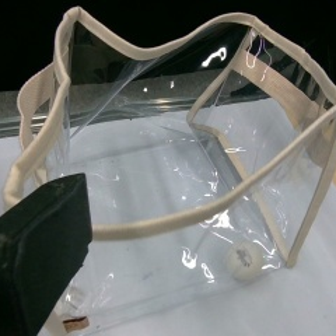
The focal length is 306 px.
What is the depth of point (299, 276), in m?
0.34
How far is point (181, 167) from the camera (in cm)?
40.7
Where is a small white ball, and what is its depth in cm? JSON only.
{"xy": [243, 263], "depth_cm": 33.7}
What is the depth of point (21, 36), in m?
0.84
